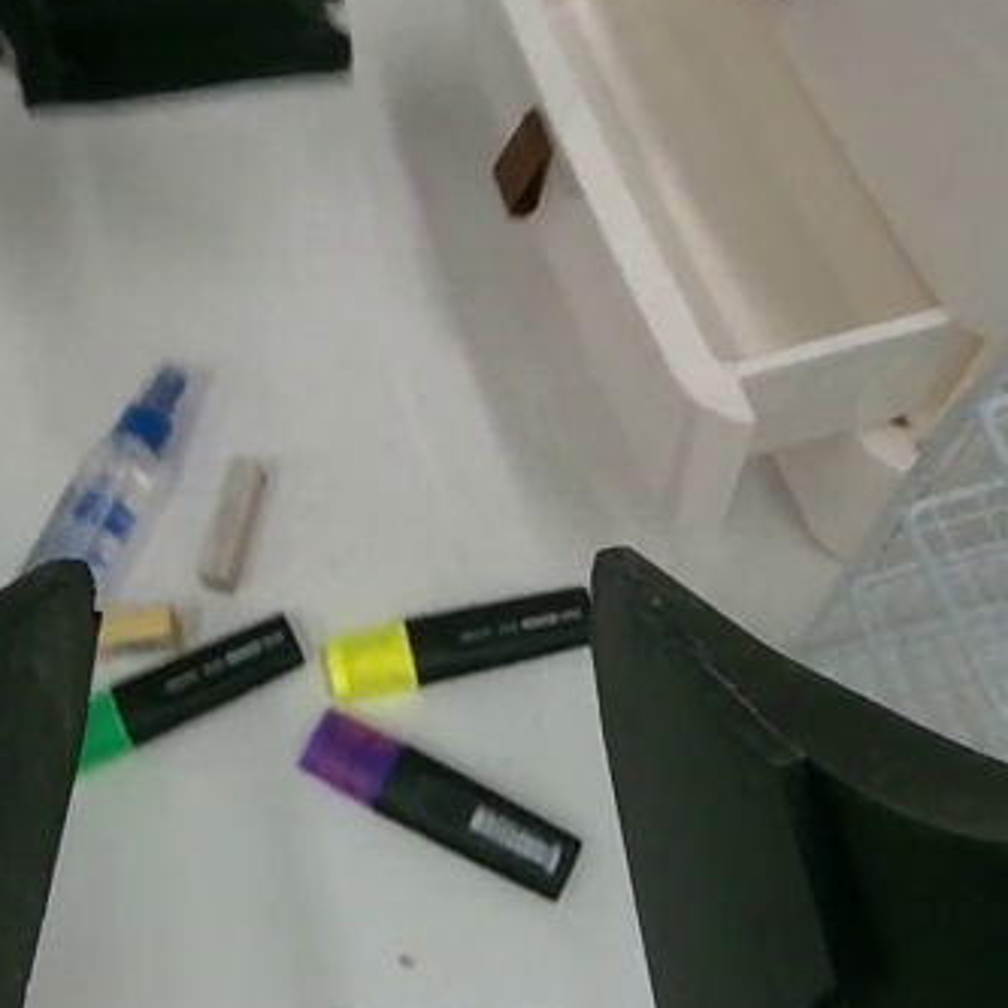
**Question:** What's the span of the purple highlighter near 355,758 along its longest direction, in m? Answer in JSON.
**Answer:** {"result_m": 0.10}

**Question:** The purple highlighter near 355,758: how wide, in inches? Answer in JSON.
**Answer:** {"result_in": 1}

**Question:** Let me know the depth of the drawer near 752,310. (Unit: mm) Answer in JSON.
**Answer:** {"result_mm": 435}

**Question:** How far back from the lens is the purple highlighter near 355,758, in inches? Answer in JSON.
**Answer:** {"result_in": 17}

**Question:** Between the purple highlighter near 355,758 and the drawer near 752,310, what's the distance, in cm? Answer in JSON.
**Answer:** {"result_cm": 22}

